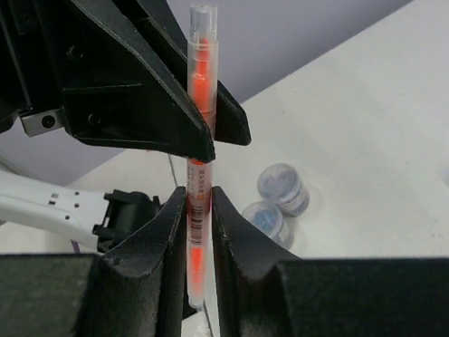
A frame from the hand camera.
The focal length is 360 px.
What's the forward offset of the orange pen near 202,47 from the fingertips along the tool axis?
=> around 0.010 metres
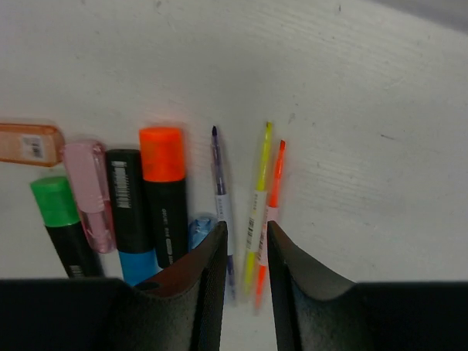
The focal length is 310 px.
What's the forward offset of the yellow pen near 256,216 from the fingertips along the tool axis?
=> around 0.038 metres
